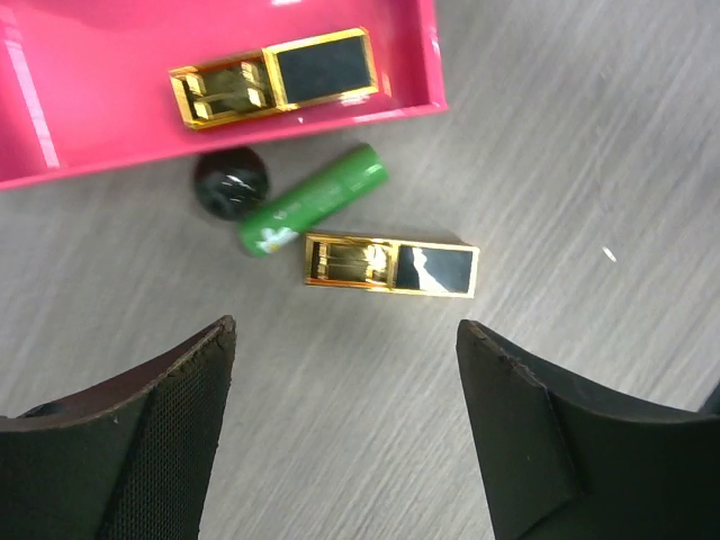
> Does the black round jar appear somewhere other than left of the photo's centre?
a. no
b. yes
a.
> To move the black round jar farther from the frame's centre, would a left or right pan of the camera help?
a. right
b. left
a.
